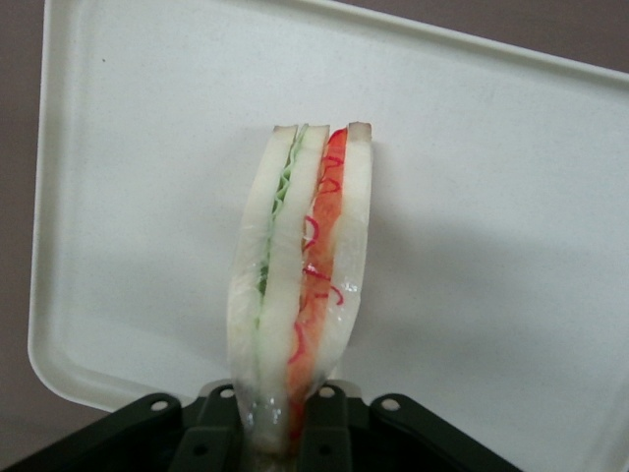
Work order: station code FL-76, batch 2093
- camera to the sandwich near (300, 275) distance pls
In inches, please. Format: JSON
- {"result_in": 5.0}
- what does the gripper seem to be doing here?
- picking or placing a wrapped sandwich
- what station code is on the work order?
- The station code is FL-76.
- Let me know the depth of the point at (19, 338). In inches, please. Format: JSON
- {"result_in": 10.2}
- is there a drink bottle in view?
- no
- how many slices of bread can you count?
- three
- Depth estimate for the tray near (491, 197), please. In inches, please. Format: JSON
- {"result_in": 8.1}
